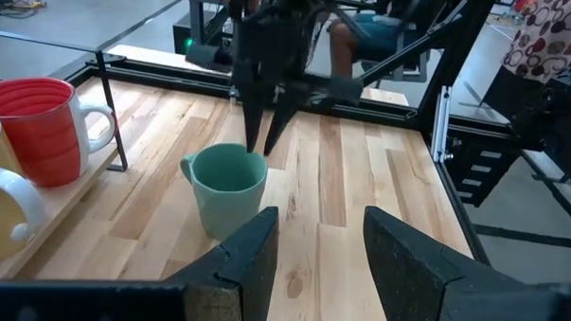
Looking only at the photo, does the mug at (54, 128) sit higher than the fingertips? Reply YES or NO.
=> YES.
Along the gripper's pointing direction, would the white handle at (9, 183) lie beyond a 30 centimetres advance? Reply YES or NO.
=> NO
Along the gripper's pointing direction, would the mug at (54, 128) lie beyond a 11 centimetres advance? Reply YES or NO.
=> YES
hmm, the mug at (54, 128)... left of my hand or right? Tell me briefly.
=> Left, judging by the image.
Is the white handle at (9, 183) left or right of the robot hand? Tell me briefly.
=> The white handle at (9, 183)? left.
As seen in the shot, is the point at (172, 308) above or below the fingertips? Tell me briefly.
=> In the shot, the point at (172, 308) is below the fingertips.
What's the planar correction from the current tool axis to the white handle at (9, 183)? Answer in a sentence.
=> You'd move 22.9 centimetres to the left and 3.5 centimetres down.
